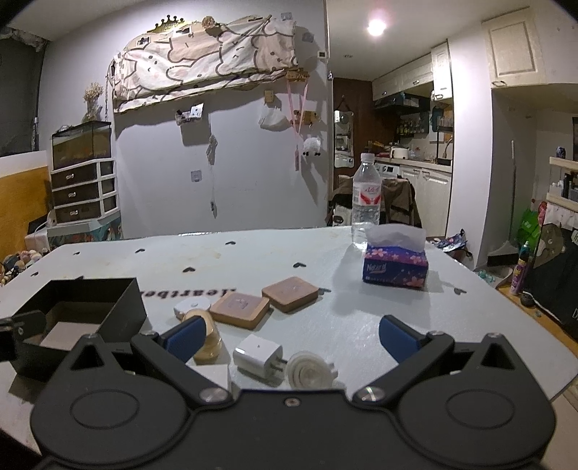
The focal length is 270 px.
- the purple tissue box at x=386, y=265 width across: 2.7 inches.
- the purple tissue box at x=386, y=265 depth (from camera): 18.0 inches.
